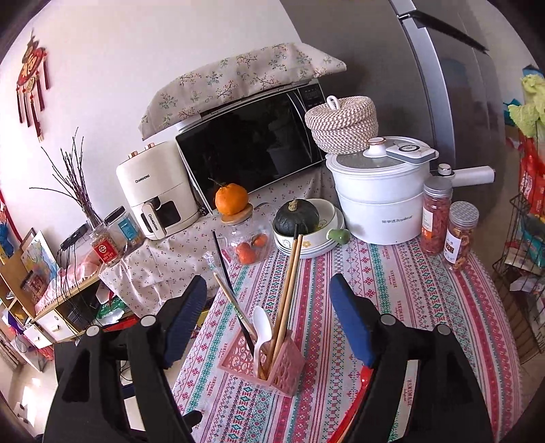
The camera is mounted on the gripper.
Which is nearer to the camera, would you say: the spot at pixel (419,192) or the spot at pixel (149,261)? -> The spot at pixel (419,192).
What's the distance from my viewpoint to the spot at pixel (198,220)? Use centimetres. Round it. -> Approx. 69cm.
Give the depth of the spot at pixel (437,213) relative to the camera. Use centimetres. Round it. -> Approx. 27cm.
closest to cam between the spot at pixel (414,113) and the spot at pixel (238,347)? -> The spot at pixel (238,347).
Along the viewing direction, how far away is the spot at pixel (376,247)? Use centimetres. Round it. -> Approx. 41cm.
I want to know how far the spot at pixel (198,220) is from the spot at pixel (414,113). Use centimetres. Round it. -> Approx. 76cm.
